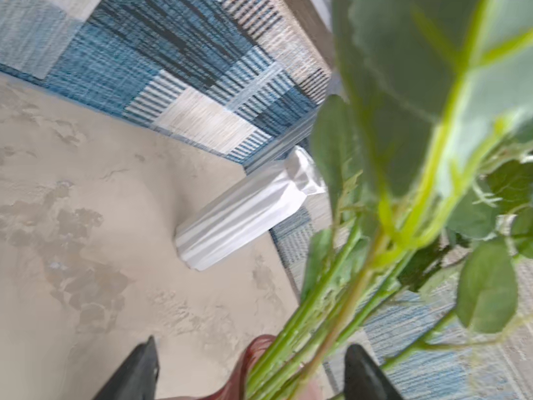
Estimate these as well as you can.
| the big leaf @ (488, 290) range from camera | 0.179 meters. |
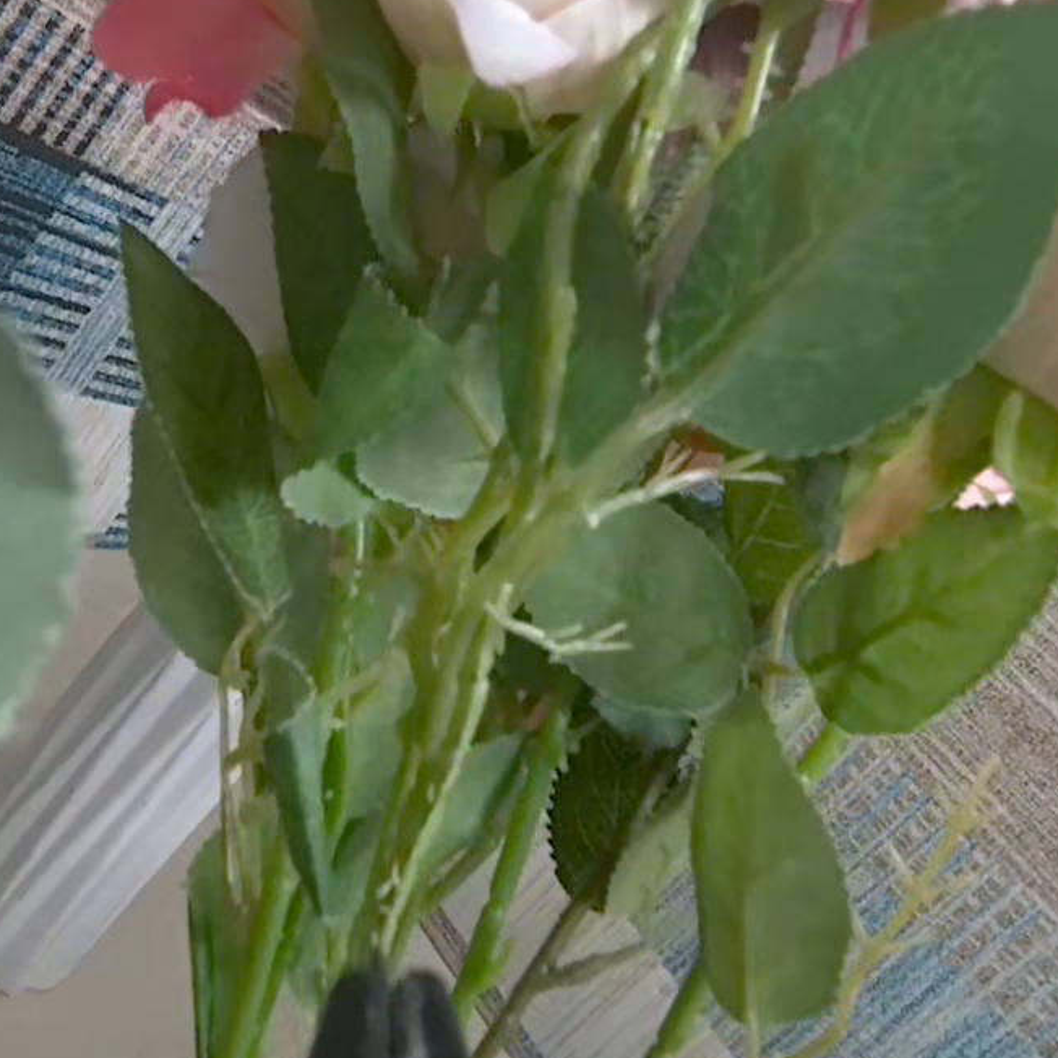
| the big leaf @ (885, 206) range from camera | 0.111 meters. |
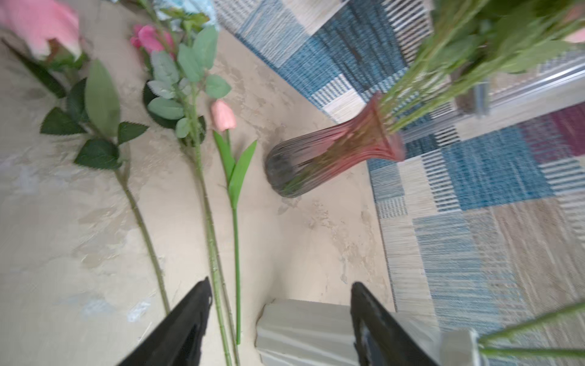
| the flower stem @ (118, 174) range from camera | 0.222 meters. |
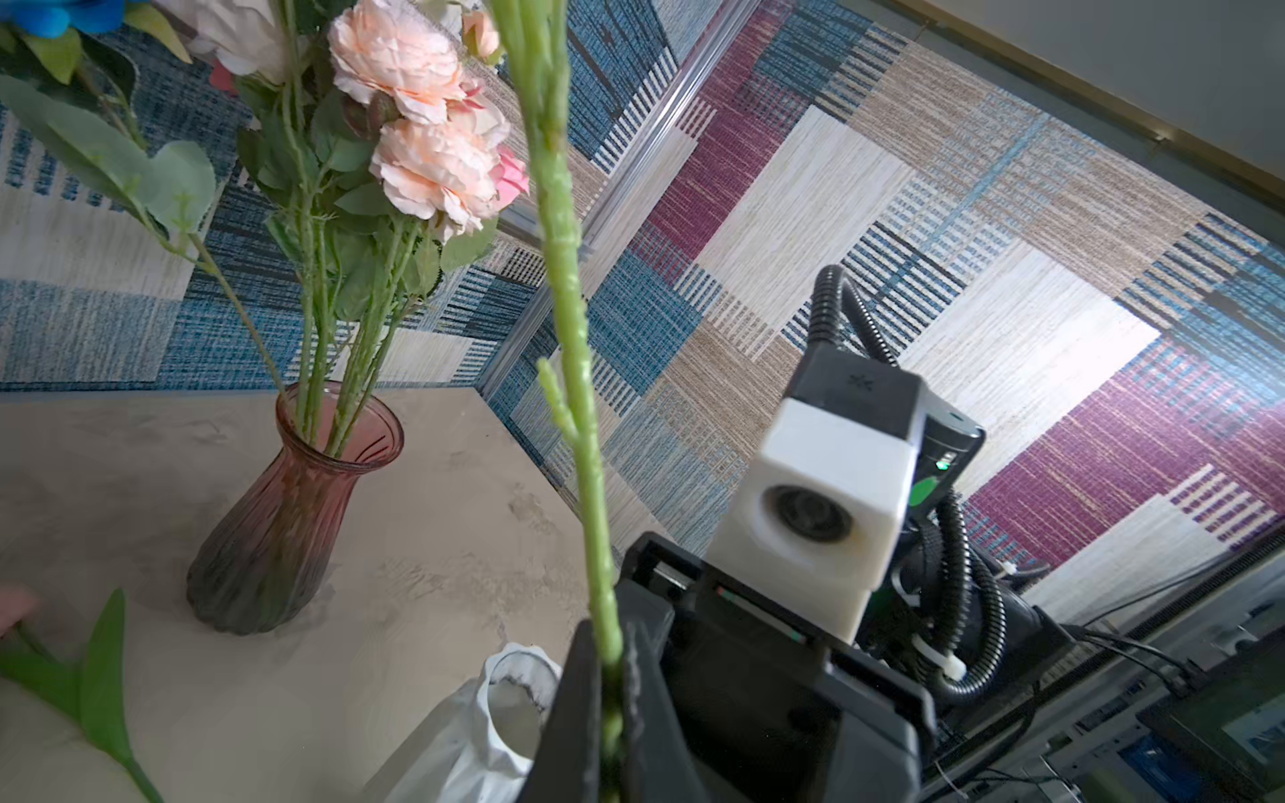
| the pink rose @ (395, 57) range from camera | 0.239 meters. |
